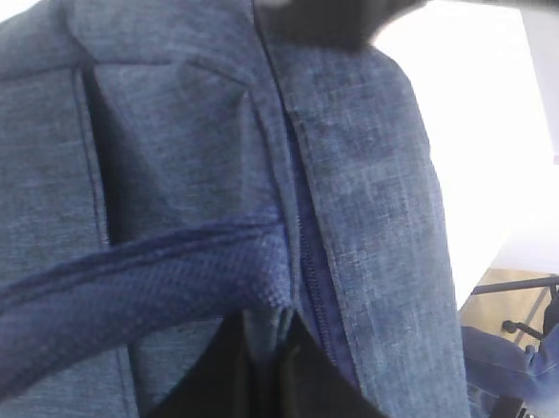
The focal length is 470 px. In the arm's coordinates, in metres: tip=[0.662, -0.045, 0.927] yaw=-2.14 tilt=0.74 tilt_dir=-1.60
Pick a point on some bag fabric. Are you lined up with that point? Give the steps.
Bag fabric: at (76, 143)
Where the gripper would land if lowered vertically: (63, 274)
Error right in the image ≈ -0.036 m, ignoring height (the point only appears right of the landing spot because of the viewpoint)
Error up in the image ≈ 0.053 m
Image right, in the arm's axes = (cos(yaw), sin(yaw)) = (cos(-2.14), sin(-2.14)) = (-0.539, -0.842)
Image up, in the arm's axes = (-sin(yaw), cos(yaw)) = (0.842, -0.539)
Move = error right * image right + error up * image up = -0.036 * (-0.539, -0.842) + 0.053 * (0.842, -0.539) = (0.064, 0.002) m
Goal = tip + move = (0.662, -0.045) + (0.064, 0.002) = (0.726, -0.043) m
Distance to move = sqrt(0.064^2 + 0.002^2) = 0.064 m
Lined up (within 0.02 m)? 0.064 >= 0.02, so no
